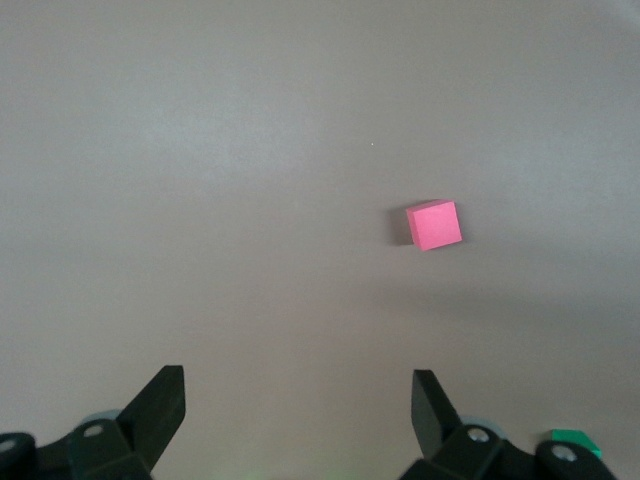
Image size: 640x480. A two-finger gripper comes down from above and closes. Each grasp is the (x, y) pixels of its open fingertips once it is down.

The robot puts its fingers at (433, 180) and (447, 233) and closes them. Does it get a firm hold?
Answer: No

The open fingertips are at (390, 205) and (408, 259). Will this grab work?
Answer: No

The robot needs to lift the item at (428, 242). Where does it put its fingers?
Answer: [[426, 197], [433, 251]]

